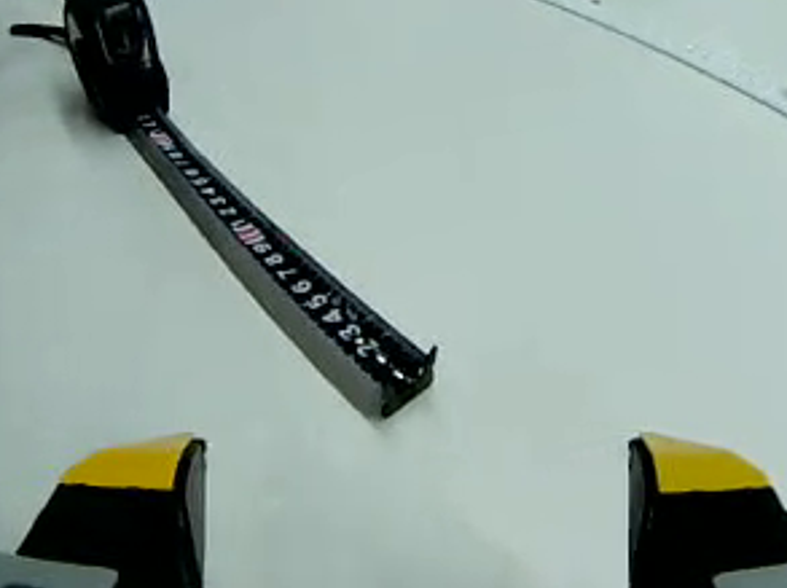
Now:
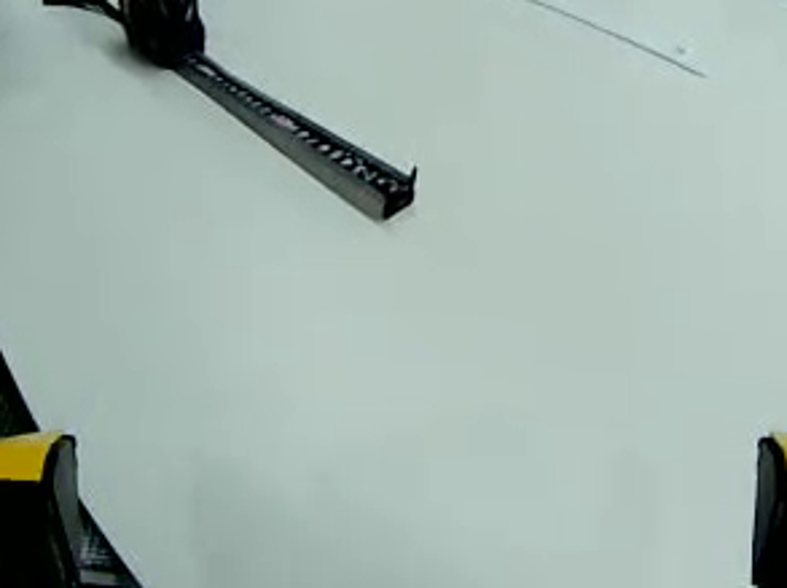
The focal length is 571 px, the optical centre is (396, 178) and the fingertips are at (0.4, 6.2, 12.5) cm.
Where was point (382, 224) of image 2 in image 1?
[377, 423]
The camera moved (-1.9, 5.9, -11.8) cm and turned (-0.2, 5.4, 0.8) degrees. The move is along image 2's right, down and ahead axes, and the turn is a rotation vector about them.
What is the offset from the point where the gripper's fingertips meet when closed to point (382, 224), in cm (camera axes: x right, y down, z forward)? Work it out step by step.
Same point in image 1: (377, 423)
Lens distortion: large, but it mostly cancels out here
Corrected for the turn = (377, 423) rotated by (0.2, -5.4, -0.8) degrees = (326, 423)
Disparity in y = 423 − 224 = 199 px
Pixels from centre = 423 − 178 = 245 px
Depth = (focal length × move down − pixels from centre × move ahead) ÷ disparity = (571 × 5.9 − 245 × (-11.8)) ÷ 199 = (3368.9 − (-2891)) ÷ 199 = 6259.9 ÷ 199 = 31.5 cm
Right of the camera = (x − centre x) × depth ÷ focal length = (382 − 396) × 31.5 ÷ 571 = -0.8 cm
Down from the camera = (y − centre y) × depth ÷ focal length = (224 − 178) × 31.5 ÷ 571 = 2.5 cm
From the fingertips = (right, down, depth) − fingertips = (-0.8, 2.5, 31.5) − (0.4, 6.2, 12.5) = (-1.2, -3.7, 19.0) cm
Is that point where the fingertips would close? no
